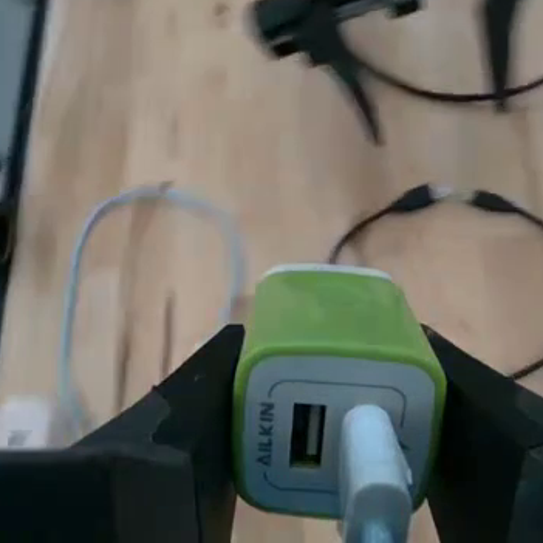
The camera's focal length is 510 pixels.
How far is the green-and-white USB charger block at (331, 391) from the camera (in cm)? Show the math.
Physical size ≈ 2.9 cm
Edge pixels: (233, 382), (444, 402)
Size in pixels = √((444 − 233)² + (402 − 382)²) = 212 px
Depth = focal length × physical size ÷ size in pixels = 510 × 2.9 ÷ 212 = 7.0 cm
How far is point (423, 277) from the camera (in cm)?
34.9
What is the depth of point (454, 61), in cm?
40.0
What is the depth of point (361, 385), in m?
0.069
